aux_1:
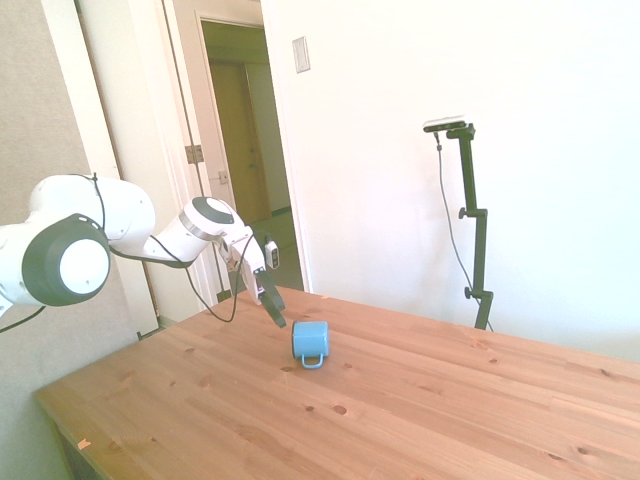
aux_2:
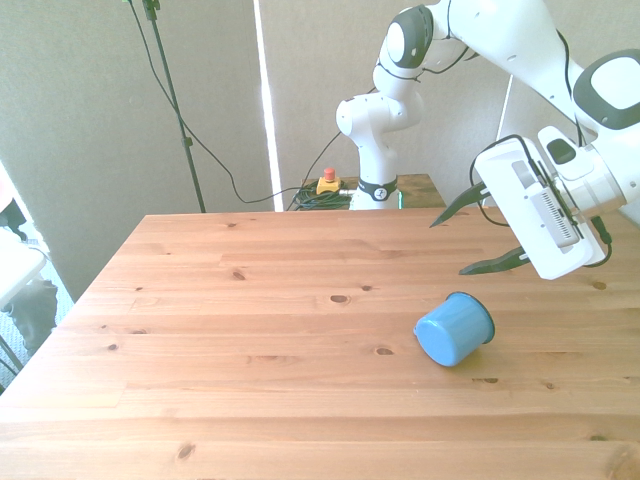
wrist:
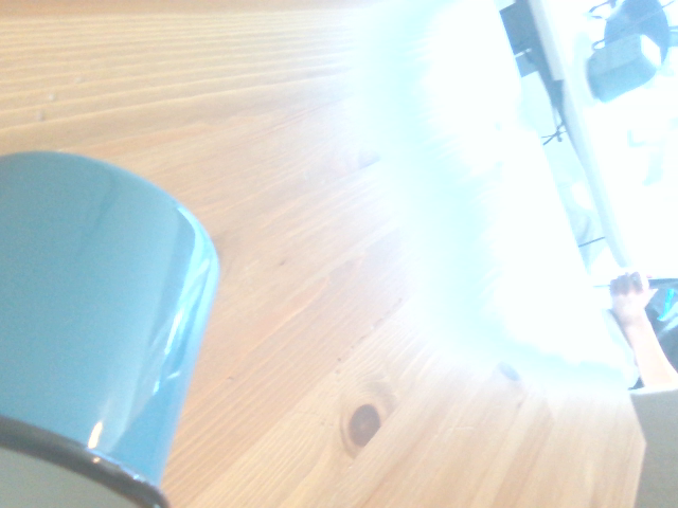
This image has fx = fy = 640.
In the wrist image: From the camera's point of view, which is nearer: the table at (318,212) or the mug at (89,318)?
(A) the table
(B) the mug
(B) the mug

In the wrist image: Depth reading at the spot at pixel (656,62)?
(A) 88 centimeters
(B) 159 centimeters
(A) 88 centimeters

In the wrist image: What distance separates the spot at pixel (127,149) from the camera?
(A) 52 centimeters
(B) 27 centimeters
(B) 27 centimeters

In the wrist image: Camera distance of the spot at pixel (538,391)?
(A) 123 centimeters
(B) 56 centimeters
(B) 56 centimeters

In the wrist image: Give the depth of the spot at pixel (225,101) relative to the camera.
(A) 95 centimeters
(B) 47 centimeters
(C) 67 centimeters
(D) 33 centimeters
(D) 33 centimeters

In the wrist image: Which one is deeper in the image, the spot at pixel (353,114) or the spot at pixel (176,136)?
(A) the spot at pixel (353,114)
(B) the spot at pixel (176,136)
(A) the spot at pixel (353,114)

